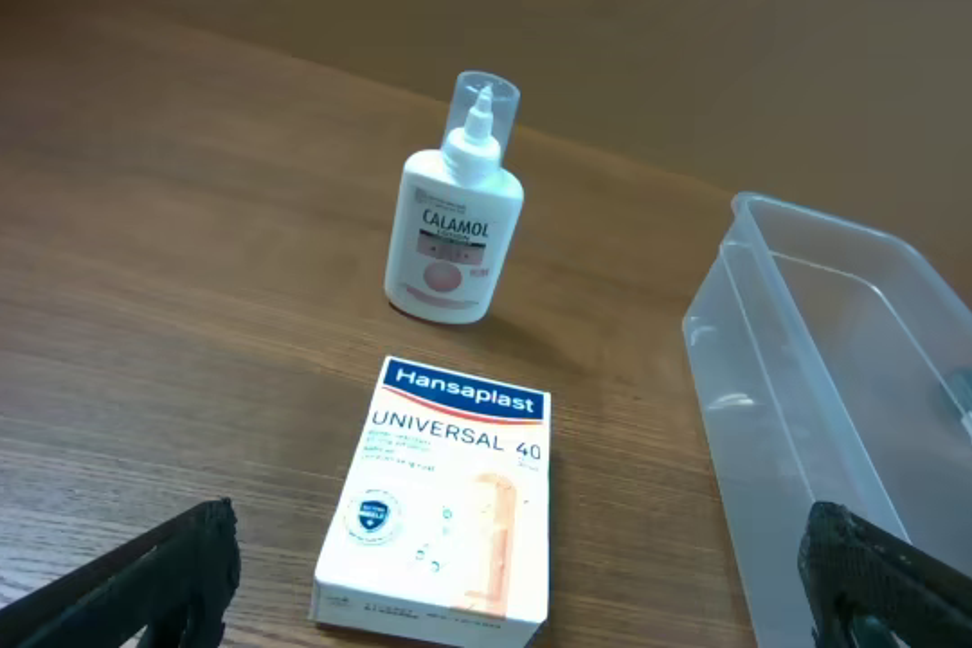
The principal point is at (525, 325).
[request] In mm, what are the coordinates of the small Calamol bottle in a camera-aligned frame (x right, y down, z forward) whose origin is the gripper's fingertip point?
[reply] (-30, -98, 192)
